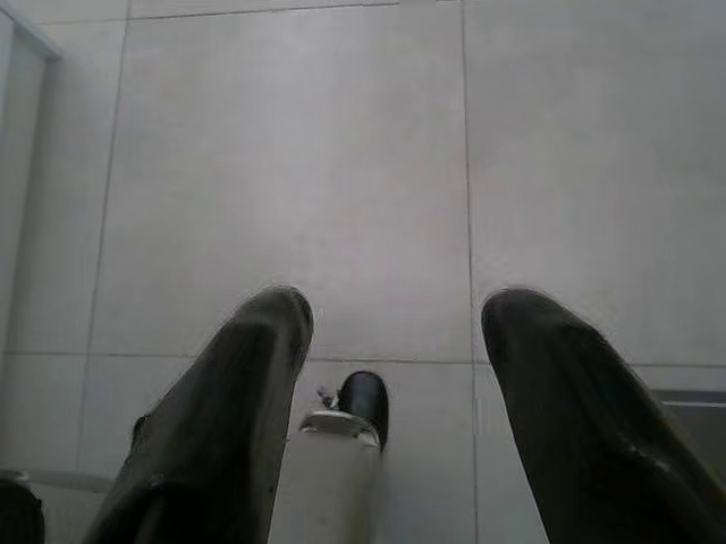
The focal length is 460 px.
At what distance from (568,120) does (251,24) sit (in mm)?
523

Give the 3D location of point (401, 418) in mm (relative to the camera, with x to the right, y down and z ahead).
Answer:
(51, 214, 642)

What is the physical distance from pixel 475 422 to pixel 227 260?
1.421 feet

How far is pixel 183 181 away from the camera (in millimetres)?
721

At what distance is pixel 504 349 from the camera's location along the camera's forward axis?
0.10 m

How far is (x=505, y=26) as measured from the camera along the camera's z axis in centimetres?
69.5

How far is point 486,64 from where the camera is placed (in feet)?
2.27

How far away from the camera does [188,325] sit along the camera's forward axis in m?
0.70

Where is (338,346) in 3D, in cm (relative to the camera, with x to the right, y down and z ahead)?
(-3.9, 11.6, 66.7)

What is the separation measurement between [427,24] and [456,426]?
0.60 meters

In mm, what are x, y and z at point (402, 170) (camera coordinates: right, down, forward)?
(55, -145, 684)

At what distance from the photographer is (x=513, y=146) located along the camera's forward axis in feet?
2.21

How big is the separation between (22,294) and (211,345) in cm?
83.0

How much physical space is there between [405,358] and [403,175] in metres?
0.27

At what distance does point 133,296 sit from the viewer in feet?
2.32

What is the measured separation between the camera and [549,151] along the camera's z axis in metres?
0.67

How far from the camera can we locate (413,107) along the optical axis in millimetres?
694

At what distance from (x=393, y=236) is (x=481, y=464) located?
1.117 feet
